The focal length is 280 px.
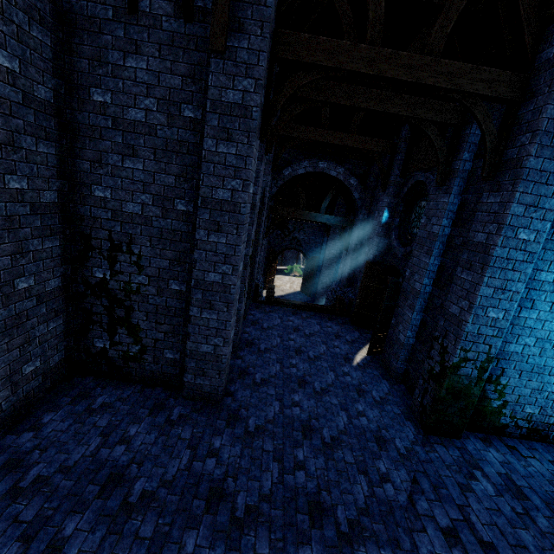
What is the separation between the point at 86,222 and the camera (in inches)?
204

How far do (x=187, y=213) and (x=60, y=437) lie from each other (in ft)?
14.1

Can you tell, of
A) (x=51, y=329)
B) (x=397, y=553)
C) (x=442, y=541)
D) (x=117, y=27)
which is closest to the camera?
(x=397, y=553)

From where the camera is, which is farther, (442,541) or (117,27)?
(117,27)

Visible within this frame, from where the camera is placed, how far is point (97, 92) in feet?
15.1

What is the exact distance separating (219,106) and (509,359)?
7383 mm

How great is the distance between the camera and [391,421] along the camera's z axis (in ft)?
20.2

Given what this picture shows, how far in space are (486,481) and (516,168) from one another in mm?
5627

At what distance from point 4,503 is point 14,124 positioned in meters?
5.08

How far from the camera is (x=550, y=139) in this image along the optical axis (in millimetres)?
4414

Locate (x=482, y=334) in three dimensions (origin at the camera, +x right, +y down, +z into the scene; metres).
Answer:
(3.95, 1.11, 5.32)

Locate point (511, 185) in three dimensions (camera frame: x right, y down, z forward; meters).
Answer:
(4.01, -1.56, 4.75)

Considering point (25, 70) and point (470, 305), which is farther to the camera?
point (470, 305)

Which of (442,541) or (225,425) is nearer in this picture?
(442,541)

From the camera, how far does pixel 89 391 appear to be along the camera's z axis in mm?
5594

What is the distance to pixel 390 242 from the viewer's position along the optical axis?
404 inches

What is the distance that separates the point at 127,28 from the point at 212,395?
21.7ft

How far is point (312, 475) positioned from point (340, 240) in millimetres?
16699

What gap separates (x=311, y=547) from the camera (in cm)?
365

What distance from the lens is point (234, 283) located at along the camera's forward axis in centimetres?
514

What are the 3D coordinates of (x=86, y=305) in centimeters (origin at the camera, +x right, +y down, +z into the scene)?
(-386, 57, 562)

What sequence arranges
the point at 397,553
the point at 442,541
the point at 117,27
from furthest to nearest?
the point at 117,27, the point at 442,541, the point at 397,553

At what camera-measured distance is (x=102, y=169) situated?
4.93m
